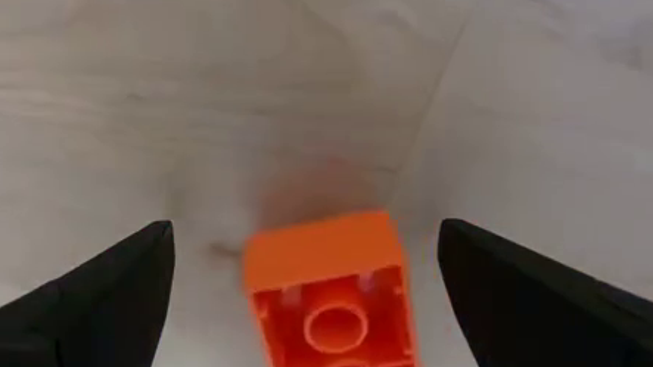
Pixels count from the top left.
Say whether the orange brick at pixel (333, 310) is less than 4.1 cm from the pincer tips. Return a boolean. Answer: true
